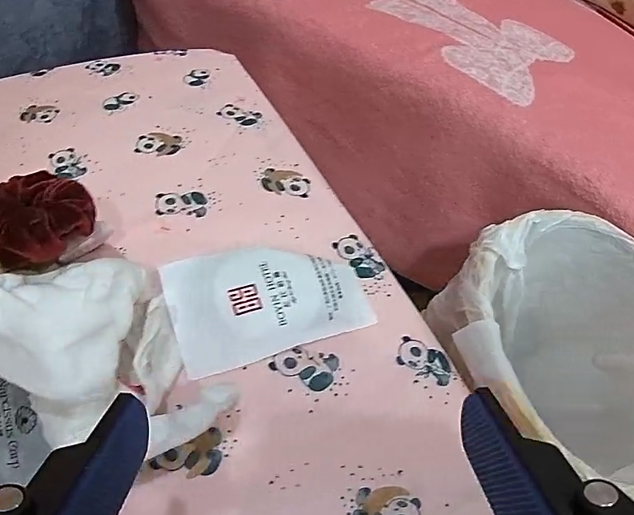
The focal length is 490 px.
[INFO] the point at (337,15) depth value: 46.3 centimeters
[INFO] the point at (308,509) depth value: 20.6 centimeters
[INFO] the point at (167,275) depth value: 26.0 centimeters
[INFO] the point at (578,237) depth value: 38.1 centimeters
[INFO] the point at (88,480) depth value: 7.9 centimeters
[INFO] the point at (98,148) depth value: 33.1 centimeters
[INFO] sensor-to-point at (262,175) distance: 34.4 centimeters
[INFO] the point at (308,509) to the point at (578,237) straight line: 31.6 centimeters
